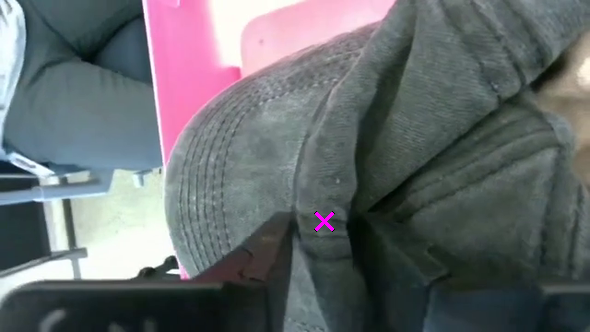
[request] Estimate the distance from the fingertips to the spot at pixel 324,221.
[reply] 0.019 m
